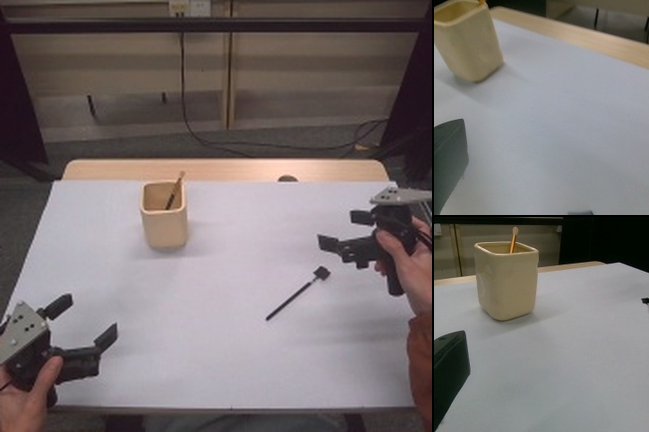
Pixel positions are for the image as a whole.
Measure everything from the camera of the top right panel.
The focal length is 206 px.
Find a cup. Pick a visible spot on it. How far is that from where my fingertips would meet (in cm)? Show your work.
Where the fingertips would meet: pixel (561, 124), depth ≈ 11.2 cm
Cup: pixel (465, 40), depth ≈ 30.0 cm
Ahead = object depth − fingertip depth = 30.0 − 11.2 = 18.8 cm
Right of the fingertips ≈ -12.6 cm
Down from the fingertips ≈ -11.3 cm
Total distance = √(ahead² + right² + down²) = √(18.8² + (-12.6)² + (-11.3)²) = 25.3 cm
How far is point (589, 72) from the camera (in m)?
0.343
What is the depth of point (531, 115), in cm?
29.4
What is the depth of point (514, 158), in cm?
25.2
